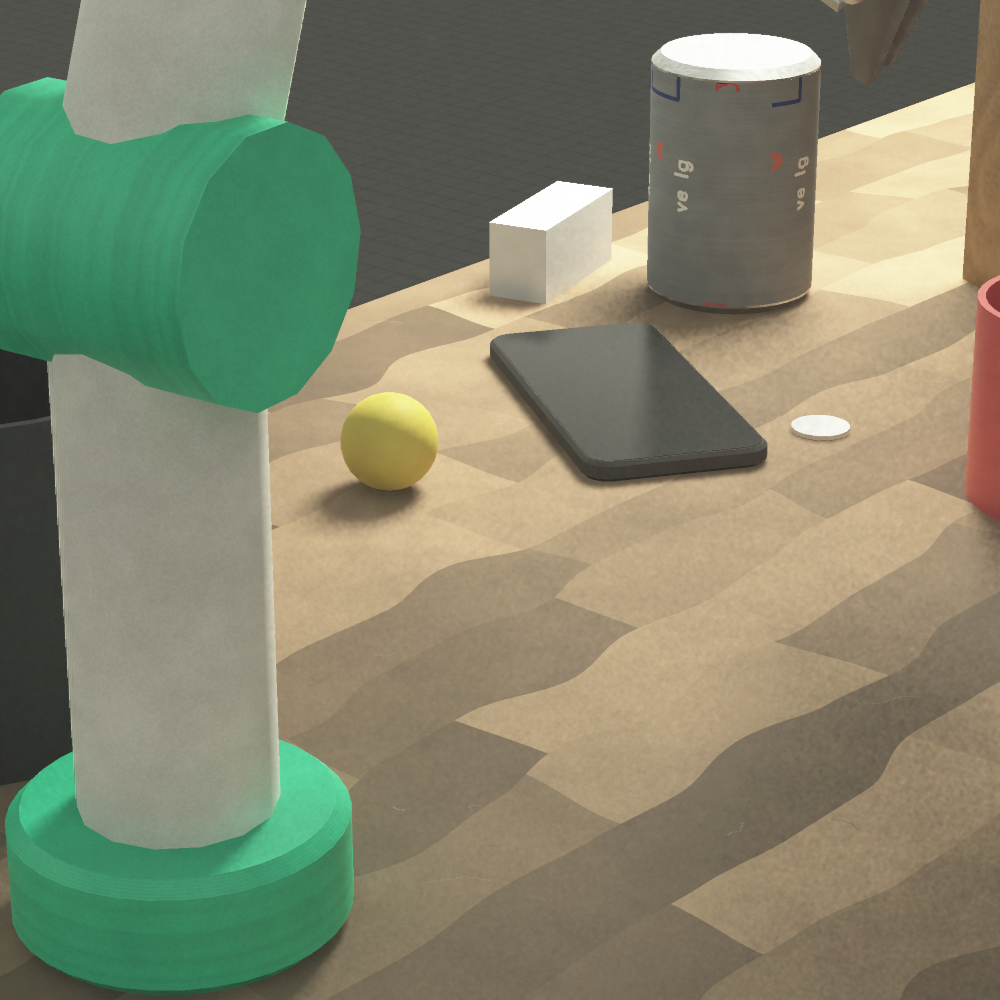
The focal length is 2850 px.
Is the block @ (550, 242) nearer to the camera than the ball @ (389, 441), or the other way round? the ball
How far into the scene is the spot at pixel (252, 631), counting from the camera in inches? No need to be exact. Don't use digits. twenty-nine inches
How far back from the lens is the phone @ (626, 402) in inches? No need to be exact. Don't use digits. forty-five inches
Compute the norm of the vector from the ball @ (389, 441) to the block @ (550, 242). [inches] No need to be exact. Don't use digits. ten inches
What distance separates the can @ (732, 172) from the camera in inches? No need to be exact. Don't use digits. forty-eight inches
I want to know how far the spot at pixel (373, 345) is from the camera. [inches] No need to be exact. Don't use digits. forty-eight inches
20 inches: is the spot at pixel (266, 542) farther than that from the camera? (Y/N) Y
